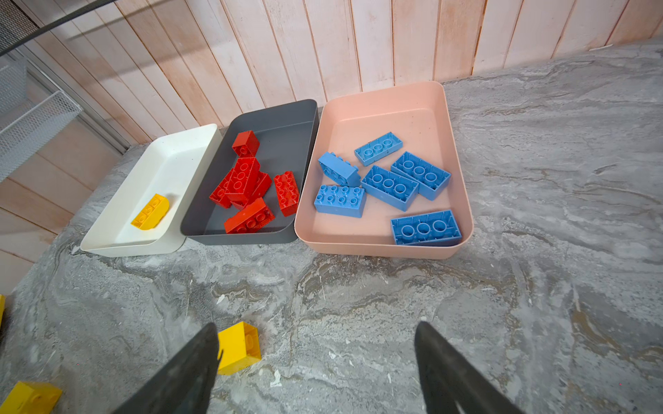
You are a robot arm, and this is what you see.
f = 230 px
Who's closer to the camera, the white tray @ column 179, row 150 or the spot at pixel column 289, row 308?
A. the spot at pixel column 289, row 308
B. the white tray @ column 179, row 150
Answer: A. the spot at pixel column 289, row 308
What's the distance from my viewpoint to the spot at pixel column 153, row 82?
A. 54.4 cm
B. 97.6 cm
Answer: A. 54.4 cm
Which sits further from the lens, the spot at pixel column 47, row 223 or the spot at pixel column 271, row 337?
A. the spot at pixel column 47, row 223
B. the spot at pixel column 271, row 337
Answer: A. the spot at pixel column 47, row 223
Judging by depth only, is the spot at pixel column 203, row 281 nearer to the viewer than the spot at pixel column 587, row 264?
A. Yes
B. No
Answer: B. No
